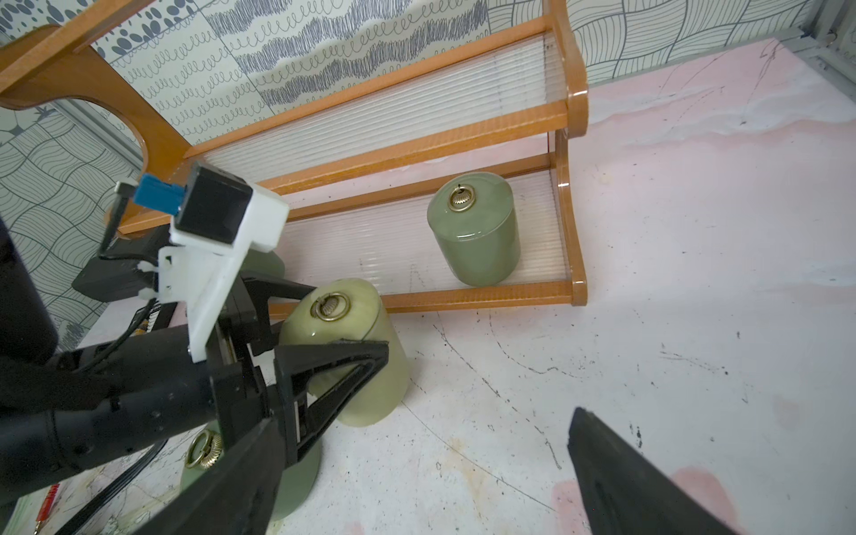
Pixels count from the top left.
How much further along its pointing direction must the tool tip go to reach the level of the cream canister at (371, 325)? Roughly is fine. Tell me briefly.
106 mm more.
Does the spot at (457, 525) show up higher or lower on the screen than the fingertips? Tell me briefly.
The spot at (457, 525) is lower in the camera image.
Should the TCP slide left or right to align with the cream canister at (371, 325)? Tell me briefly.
Left, that's it.
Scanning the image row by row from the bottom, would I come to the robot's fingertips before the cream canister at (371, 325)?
Yes.
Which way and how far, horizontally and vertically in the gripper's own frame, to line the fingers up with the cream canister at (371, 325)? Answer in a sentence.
You'd move 38 mm to the left and 43 mm down.
